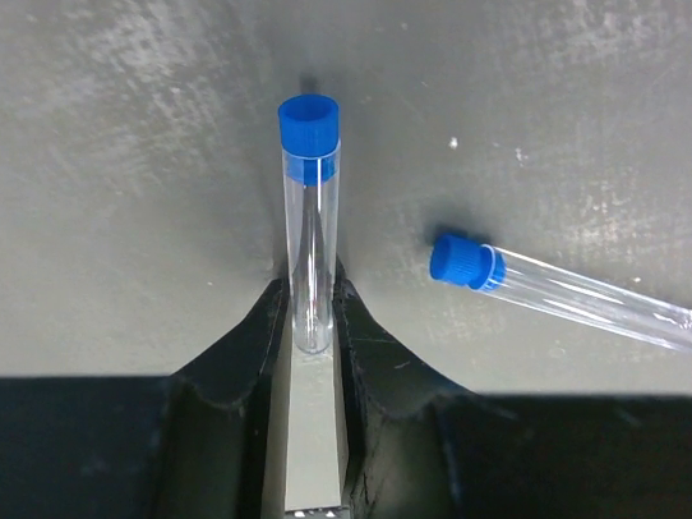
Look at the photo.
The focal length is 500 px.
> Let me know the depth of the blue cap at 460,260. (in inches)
Somewhere near 5.0 in.
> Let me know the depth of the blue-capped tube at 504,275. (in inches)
Somewhere near 5.6 in.
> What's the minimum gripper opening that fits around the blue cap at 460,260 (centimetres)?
About 1.2 cm.
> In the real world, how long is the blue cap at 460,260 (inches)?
My estimate is 0.8 in.
